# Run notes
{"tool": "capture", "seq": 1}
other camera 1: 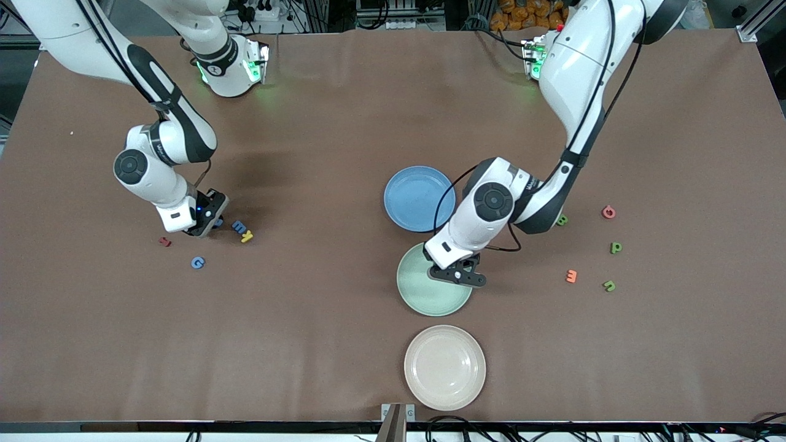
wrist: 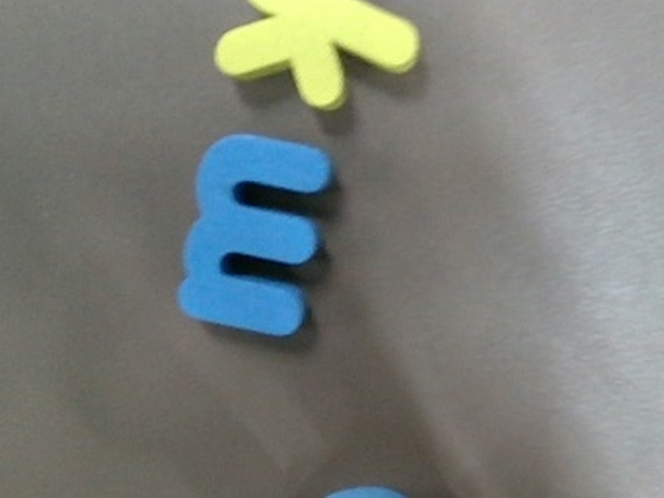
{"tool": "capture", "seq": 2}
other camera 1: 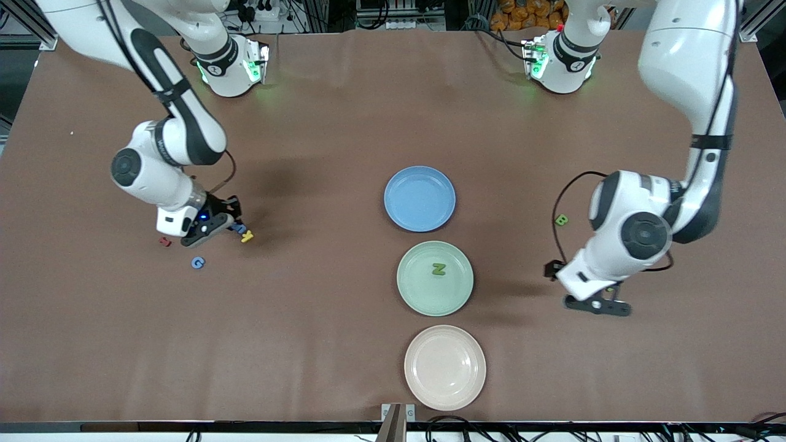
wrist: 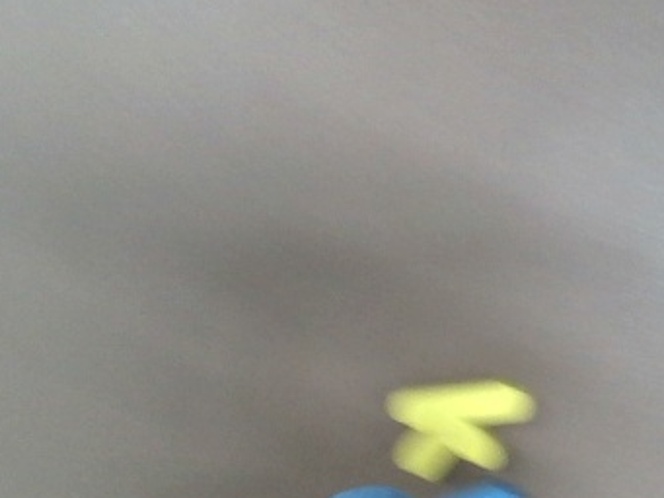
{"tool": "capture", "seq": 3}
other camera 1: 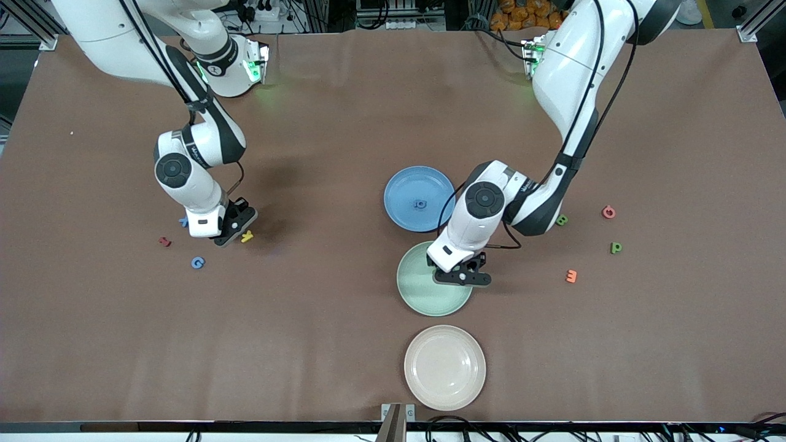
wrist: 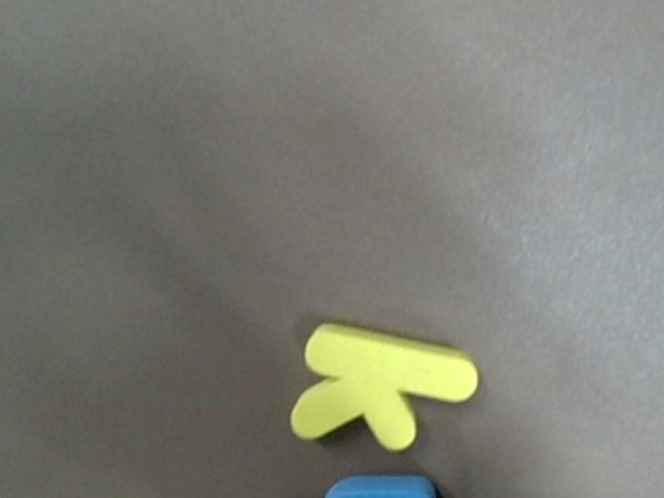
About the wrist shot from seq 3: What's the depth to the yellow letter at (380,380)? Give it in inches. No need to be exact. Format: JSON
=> {"result_in": 6}
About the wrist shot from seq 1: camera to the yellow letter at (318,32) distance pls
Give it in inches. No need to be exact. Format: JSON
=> {"result_in": 6}
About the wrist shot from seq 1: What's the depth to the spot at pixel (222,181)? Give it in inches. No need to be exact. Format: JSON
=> {"result_in": 6}
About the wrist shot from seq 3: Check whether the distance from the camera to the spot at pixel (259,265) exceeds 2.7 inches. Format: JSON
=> {"result": true}
